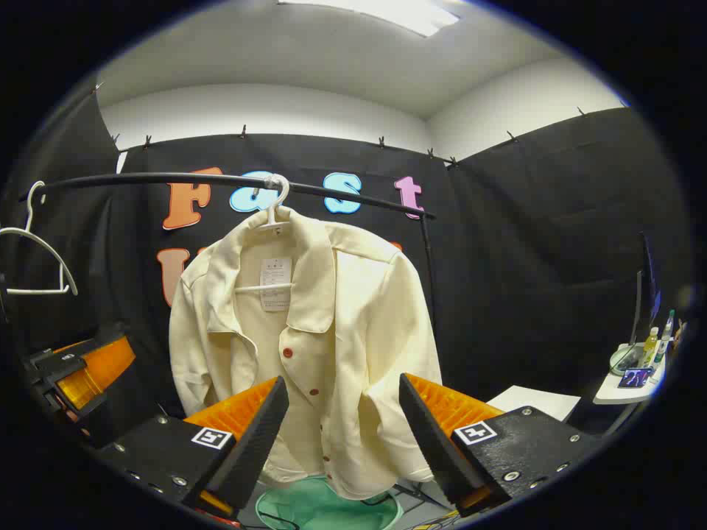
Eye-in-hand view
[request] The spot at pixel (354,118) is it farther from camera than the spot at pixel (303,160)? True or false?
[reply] true
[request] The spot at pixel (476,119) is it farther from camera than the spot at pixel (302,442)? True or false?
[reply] true
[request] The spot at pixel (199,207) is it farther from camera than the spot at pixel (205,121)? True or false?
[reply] false
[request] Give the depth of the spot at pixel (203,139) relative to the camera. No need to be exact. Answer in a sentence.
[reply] The spot at pixel (203,139) sits about 36 inches away.
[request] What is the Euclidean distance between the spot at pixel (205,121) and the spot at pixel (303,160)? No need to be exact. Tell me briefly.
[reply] Around 49 inches, point to point.
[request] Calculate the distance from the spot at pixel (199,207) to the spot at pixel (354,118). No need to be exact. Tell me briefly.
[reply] Close to 79 inches.
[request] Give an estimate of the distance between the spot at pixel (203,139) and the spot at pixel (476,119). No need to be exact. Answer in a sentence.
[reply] They're about 97 inches apart.
